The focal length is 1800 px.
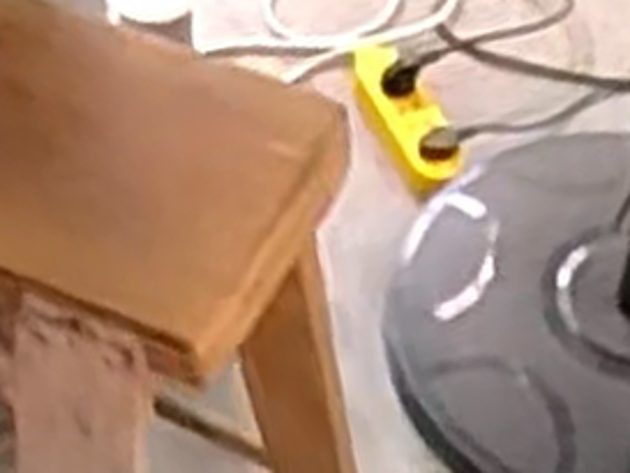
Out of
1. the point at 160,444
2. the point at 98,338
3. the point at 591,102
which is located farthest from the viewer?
the point at 591,102

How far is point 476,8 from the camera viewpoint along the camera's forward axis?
73.48 inches

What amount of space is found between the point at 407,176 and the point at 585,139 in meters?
0.175

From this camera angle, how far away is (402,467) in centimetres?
150.7

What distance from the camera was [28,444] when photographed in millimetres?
814

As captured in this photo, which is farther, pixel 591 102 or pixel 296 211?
pixel 591 102

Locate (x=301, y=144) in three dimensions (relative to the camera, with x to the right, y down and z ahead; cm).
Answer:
(-0.6, -4.1, 79.0)

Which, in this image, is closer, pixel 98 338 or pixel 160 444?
pixel 98 338

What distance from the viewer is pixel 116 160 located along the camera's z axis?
0.771m

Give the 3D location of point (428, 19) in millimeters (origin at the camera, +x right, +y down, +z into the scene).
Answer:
(117, -225, 1865)

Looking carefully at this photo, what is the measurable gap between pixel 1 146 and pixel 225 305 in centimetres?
13.2

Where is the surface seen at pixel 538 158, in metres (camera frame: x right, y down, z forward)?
(0.215, -0.076, 1.736)

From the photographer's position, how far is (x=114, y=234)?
29.40 inches

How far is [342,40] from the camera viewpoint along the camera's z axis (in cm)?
189.5

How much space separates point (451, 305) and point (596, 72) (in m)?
0.359

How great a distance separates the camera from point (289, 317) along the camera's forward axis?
3.390 ft

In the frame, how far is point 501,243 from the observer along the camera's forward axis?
1702 millimetres

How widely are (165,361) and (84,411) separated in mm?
57

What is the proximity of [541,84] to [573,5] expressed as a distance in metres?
0.130

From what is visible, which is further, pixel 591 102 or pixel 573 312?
pixel 591 102

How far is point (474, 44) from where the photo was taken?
182.4 cm

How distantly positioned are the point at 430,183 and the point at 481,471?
0.330 m

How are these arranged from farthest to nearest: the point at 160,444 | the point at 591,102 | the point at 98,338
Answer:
the point at 591,102 > the point at 160,444 > the point at 98,338
